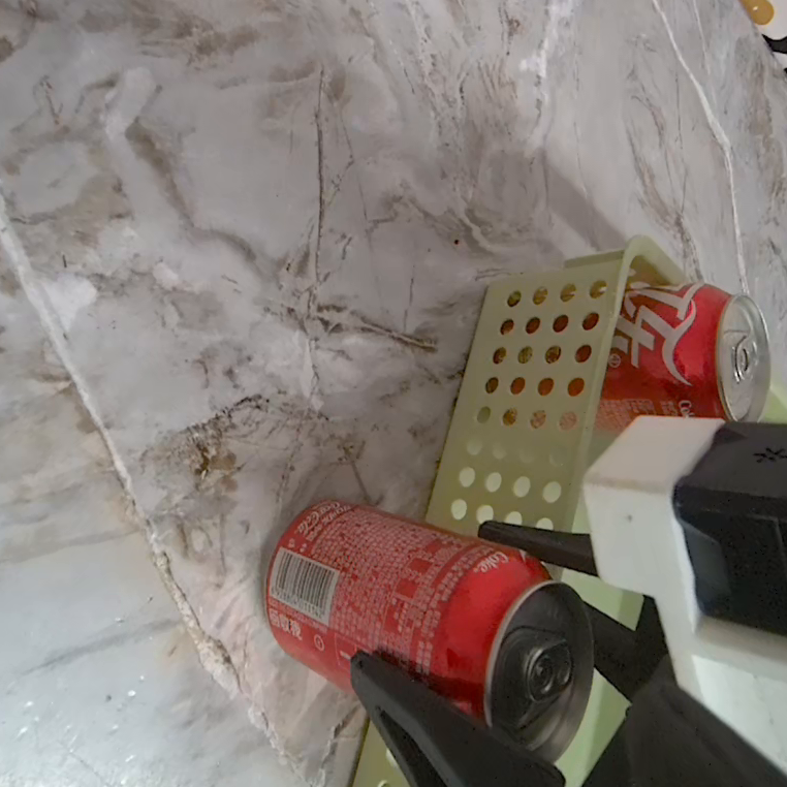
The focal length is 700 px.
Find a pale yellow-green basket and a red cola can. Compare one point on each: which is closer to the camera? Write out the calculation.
Pale yellow-green basket: at (520, 453), depth ≈ 31.3 cm
Red cola can: at (450, 604), depth ≈ 22.3 cm
Comparison: 22.3 < 31.3
Answer: red cola can
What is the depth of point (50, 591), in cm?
24.2
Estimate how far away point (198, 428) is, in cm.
27.6
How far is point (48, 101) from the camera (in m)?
0.24
